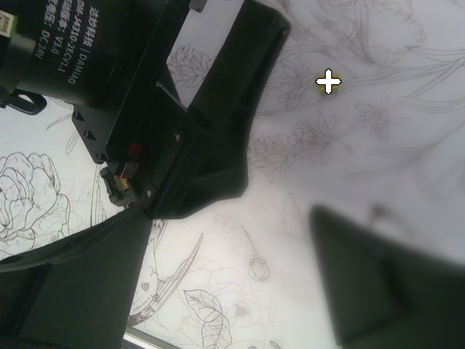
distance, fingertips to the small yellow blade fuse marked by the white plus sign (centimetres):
16.8
